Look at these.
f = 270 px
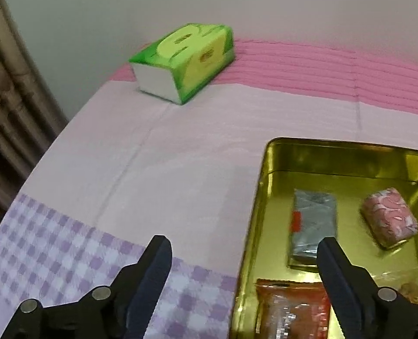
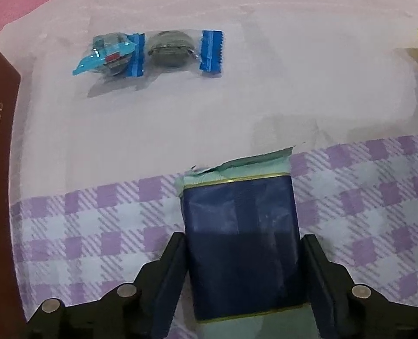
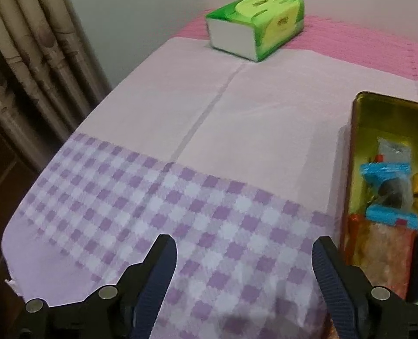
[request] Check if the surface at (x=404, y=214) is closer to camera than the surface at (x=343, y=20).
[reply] Yes.
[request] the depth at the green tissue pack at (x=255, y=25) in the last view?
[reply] 31.1 cm.
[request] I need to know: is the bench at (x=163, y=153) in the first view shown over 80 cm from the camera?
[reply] No.
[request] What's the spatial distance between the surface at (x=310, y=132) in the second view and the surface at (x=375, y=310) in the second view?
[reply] 9.9 cm.
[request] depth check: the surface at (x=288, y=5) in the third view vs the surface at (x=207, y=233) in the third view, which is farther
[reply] The surface at (x=288, y=5) in the third view.
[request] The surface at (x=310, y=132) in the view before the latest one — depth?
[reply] 13.6 cm.
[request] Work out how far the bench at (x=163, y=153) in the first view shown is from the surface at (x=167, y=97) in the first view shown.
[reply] 10.3 cm.
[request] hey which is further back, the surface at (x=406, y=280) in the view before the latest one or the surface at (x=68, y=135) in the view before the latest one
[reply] The surface at (x=68, y=135) in the view before the latest one.
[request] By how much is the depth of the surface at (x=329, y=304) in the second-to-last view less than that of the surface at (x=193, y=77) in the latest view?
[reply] 28.8 cm.
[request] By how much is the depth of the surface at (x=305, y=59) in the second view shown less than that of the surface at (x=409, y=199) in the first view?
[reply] 5.4 cm.
